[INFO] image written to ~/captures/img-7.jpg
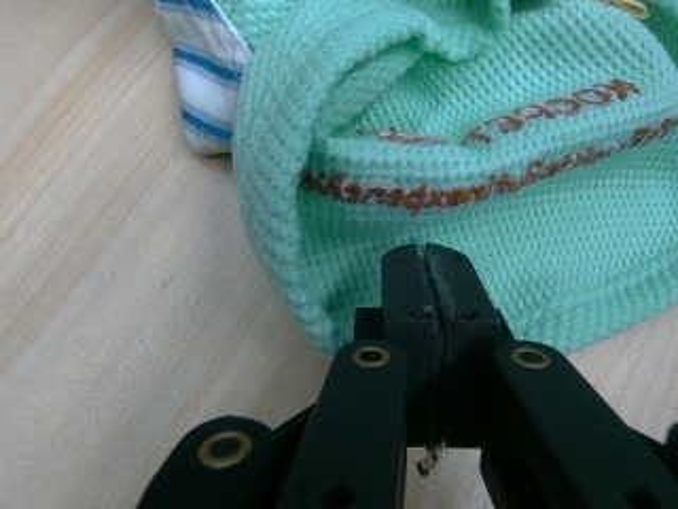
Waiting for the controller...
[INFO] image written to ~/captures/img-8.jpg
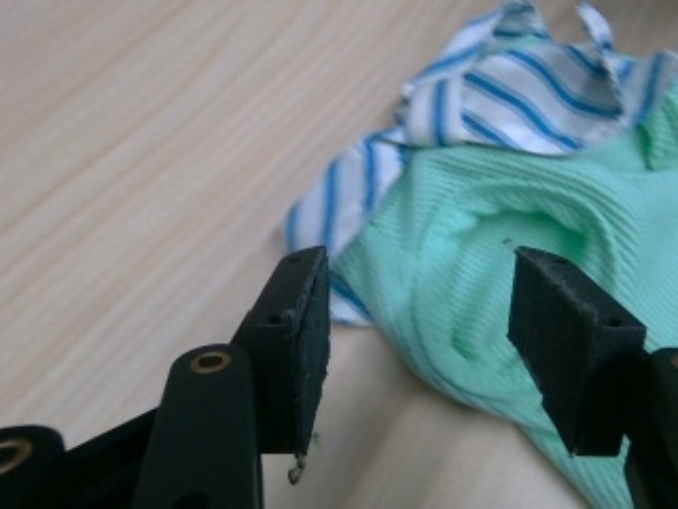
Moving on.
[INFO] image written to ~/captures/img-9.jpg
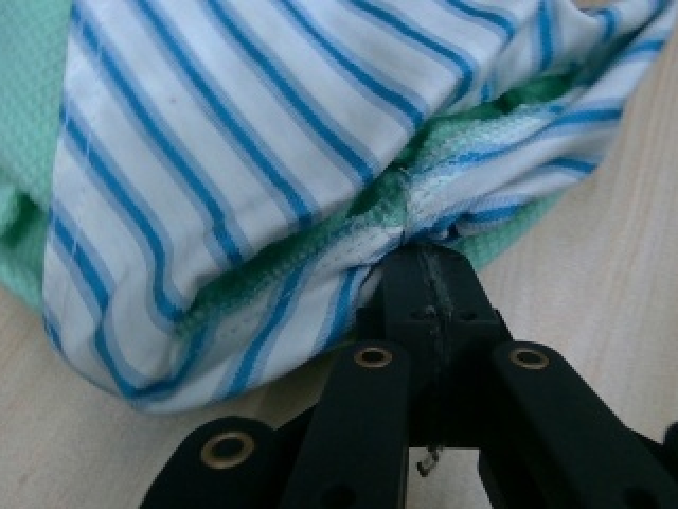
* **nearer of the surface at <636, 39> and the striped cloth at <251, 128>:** the striped cloth at <251, 128>
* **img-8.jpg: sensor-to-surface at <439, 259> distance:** 15 centimeters
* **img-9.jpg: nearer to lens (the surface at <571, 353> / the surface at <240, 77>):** the surface at <240, 77>
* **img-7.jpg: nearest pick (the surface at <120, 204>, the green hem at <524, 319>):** the green hem at <524, 319>
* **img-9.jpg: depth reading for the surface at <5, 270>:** 10 centimeters
